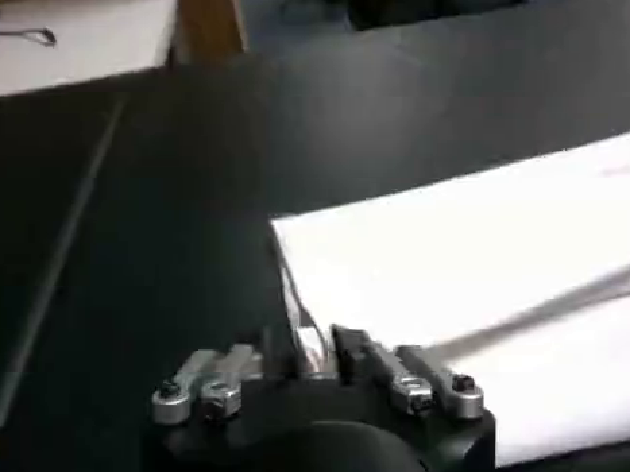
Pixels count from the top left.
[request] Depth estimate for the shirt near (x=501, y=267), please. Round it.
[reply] 29 cm from the camera.
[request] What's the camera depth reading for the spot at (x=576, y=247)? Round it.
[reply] Its depth is about 29 cm.
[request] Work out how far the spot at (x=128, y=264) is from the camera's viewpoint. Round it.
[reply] Estimated at 36 cm.
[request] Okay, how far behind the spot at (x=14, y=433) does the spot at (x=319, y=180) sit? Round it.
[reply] My estimate is 15 cm.
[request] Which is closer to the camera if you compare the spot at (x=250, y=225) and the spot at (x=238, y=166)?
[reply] Pretty sure it's the spot at (x=250, y=225).
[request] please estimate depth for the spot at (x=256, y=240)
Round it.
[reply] Depth: 36 cm.
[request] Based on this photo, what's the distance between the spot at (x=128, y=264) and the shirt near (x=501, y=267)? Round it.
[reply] About 28 cm.
